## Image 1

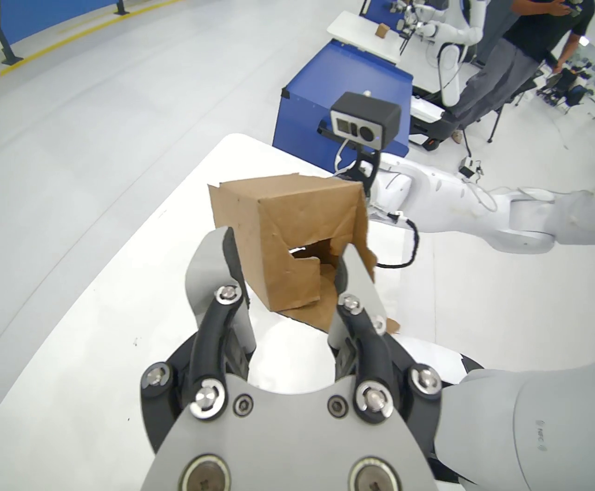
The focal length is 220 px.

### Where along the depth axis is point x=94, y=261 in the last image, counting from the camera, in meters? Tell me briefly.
About 1.068 metres from the camera.

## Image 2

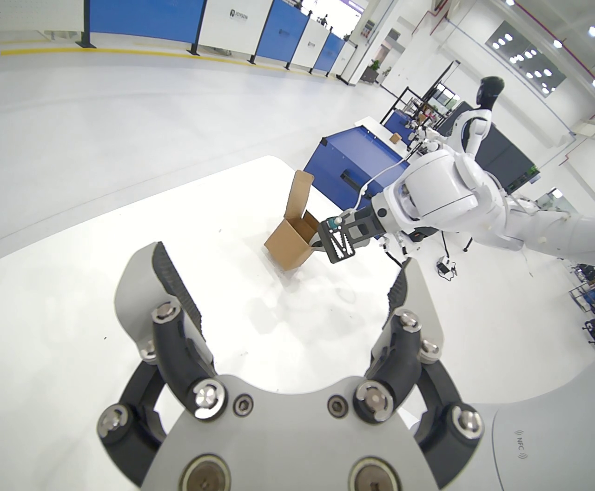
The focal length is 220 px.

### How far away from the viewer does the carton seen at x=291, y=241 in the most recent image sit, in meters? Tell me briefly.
The depth is 0.461 metres.

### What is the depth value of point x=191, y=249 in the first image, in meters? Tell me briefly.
It's about 0.473 metres away.

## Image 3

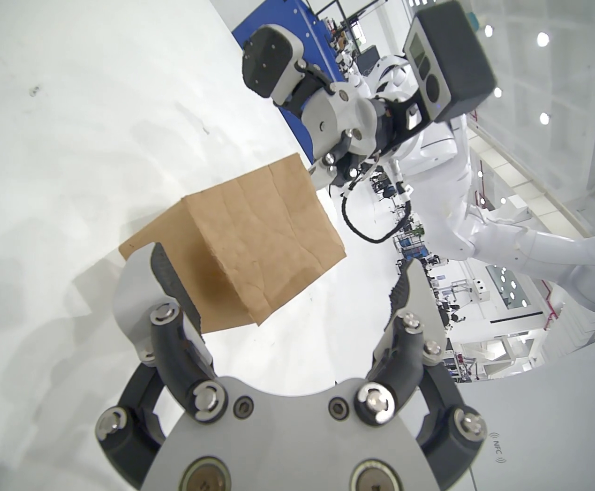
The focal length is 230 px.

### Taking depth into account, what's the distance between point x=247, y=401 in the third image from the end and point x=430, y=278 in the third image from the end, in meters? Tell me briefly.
1.739 metres or so.

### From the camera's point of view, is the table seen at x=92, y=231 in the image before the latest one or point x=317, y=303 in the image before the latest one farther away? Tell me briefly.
Probably point x=317, y=303 in the image before the latest one.

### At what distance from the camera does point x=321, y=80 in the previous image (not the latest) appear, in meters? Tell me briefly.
Depth: 5.539 metres.

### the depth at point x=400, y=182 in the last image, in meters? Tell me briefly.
It's about 0.266 metres away.

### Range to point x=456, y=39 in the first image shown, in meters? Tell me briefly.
Point x=456, y=39 in the first image shown sits about 1.447 metres away.

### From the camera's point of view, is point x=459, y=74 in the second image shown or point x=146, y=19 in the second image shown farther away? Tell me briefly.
Point x=459, y=74 in the second image shown, it's more distant.

